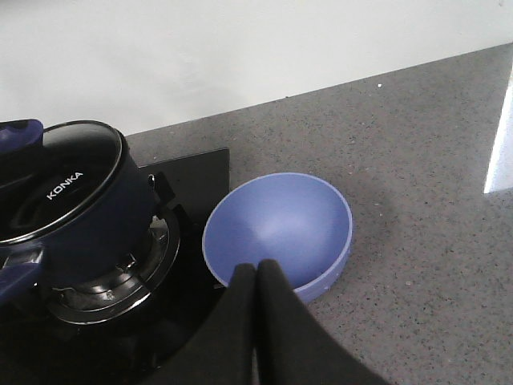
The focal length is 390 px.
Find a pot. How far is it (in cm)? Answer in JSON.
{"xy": [78, 202], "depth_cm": 35.7}
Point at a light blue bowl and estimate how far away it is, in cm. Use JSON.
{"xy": [289, 218], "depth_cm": 46.8}
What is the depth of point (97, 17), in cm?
56.1
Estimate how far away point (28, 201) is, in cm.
36.4
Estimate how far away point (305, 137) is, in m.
0.58
